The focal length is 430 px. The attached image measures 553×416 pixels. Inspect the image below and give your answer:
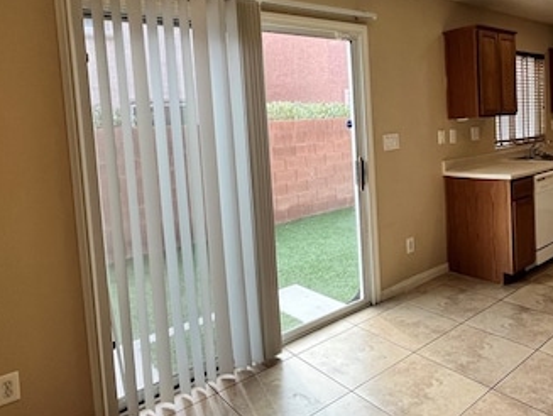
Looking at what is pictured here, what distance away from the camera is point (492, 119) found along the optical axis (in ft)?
13.2

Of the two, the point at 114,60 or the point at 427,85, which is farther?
the point at 427,85

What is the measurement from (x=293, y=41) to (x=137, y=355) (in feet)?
7.14

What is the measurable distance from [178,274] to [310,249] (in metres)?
2.37

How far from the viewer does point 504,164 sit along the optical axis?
12.4ft

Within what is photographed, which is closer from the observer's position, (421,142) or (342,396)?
(342,396)

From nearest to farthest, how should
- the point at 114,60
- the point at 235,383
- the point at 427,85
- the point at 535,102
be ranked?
the point at 114,60 → the point at 235,383 → the point at 427,85 → the point at 535,102

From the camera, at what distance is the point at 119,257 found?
221cm

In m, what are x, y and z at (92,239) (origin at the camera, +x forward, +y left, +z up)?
(2.16, 0.82, -0.12)

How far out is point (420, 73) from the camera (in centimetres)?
333

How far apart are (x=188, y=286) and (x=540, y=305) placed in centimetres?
242

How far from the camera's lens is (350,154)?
3225 mm

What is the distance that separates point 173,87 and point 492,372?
89.3 inches

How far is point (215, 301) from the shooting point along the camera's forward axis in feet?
8.09

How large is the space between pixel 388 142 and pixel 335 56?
2.56 feet

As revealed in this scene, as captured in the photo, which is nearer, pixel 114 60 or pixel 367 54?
pixel 114 60

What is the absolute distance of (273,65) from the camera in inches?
115

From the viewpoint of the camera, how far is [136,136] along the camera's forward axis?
2.16 meters

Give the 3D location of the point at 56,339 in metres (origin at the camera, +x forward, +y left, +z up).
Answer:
(2.20, 0.95, -0.56)

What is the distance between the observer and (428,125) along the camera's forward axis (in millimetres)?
3456

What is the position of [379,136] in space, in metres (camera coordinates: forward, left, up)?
(3.15, -0.82, 0.57)

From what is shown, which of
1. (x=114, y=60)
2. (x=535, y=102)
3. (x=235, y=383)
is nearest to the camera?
(x=114, y=60)

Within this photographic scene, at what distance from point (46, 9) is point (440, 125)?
2943 mm
